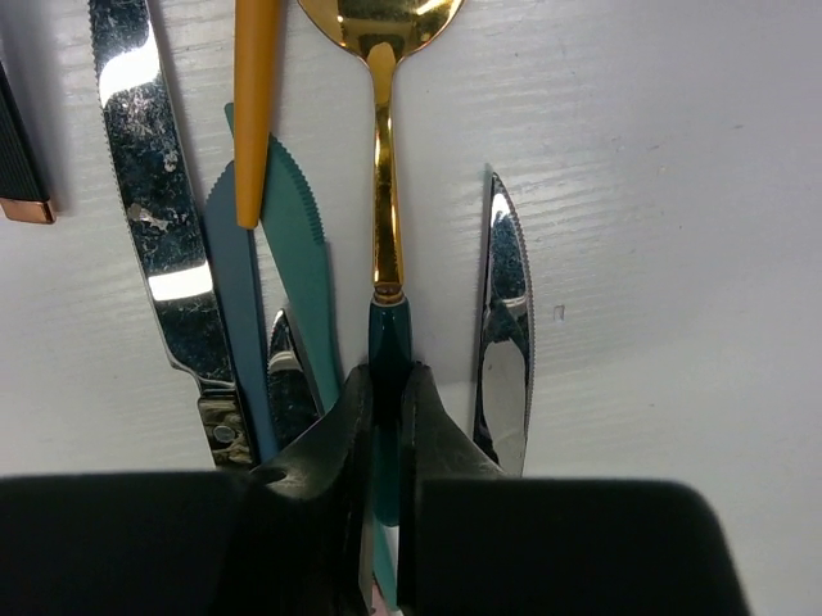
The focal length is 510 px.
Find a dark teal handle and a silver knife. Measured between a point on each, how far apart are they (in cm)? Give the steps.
Dark teal handle: at (389, 321), depth ~ 13.3 cm
Silver knife: at (138, 114), depth ~ 11.2 cm
Difference across the image ~ 7.2 cm
Depth difference = 13.3 - 11.2 = 2.1 cm
Distance = sqrt(difference across the image**2 + depth difference**2) = sqrt(7.2**2 + 2.1**2) = 7.5 cm
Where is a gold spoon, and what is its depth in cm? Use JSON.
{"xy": [380, 31], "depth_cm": 10.6}
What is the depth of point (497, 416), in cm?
16.2
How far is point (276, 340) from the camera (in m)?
0.142
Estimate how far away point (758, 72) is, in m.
0.119
